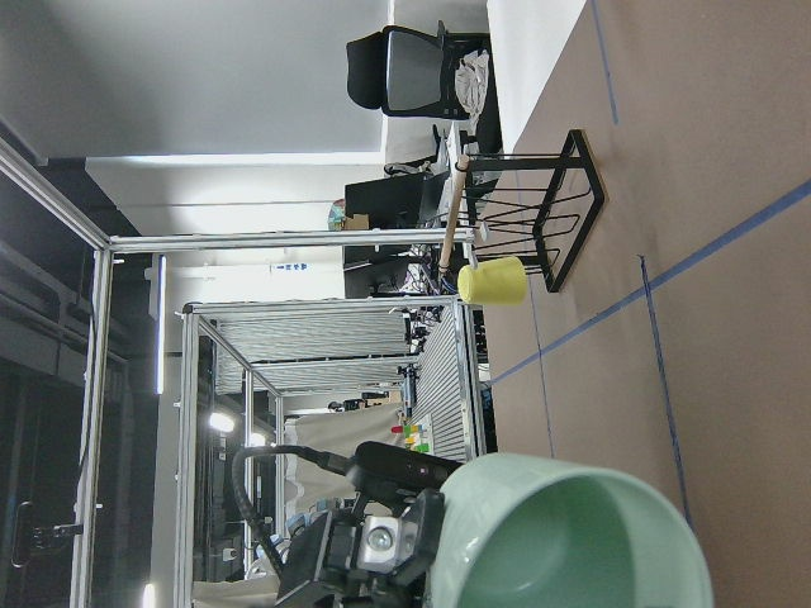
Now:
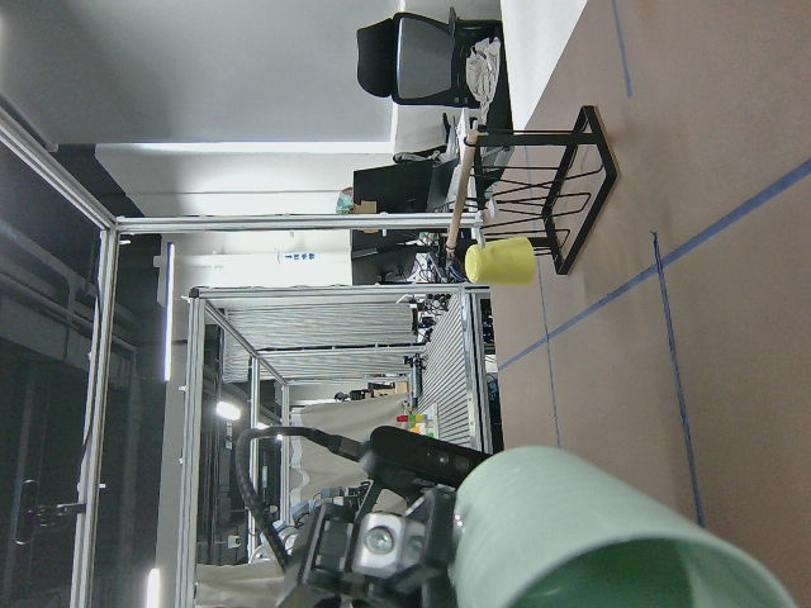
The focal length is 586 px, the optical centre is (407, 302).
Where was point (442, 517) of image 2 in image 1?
moved
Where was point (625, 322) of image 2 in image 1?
[615, 341]
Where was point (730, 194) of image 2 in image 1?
[713, 223]
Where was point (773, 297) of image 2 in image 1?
[756, 323]
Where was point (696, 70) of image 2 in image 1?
[678, 102]
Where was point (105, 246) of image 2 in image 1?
[99, 266]
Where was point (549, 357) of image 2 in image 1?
[541, 372]
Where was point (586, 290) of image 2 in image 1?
[576, 309]
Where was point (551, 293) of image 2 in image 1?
[543, 310]
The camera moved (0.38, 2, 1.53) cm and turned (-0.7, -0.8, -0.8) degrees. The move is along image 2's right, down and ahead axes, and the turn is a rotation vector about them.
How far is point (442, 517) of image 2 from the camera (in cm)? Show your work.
In image 1: it moved, so can't triangulate
Estimated depth ~ 19.9 cm
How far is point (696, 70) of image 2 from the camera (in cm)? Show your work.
In image 1: (678, 102)
Lens distortion: small
Corrected for the turn = (678, 102) rotated by (0.7, 0.8, 0.8) degrees = (692, 97)
Disparity in y = 97 - 70 = 27 px
Pixels from centre = 97 - 302 = -205 px
Depth = (focal length * move down - pixels from centre * move ahead) / disparity = (586 * 2 - (-205) * 1.53) / 27 = (1172 - (-313.65)) / 27 = 1485.65 / 27 = 55.0 cm
